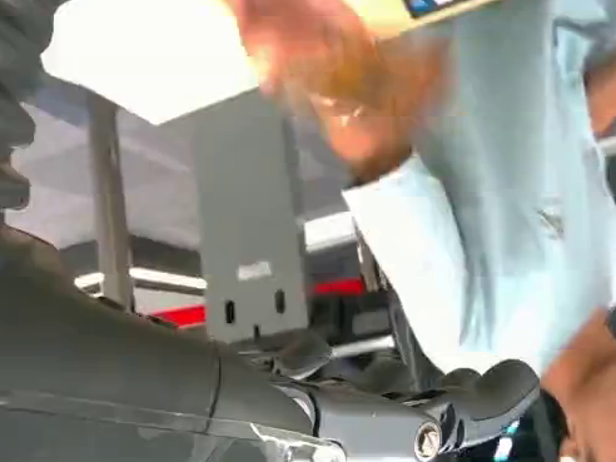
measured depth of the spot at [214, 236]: 117 centimeters.
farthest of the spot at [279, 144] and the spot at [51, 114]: The spot at [51, 114].
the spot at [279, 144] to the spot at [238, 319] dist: 39 centimeters.
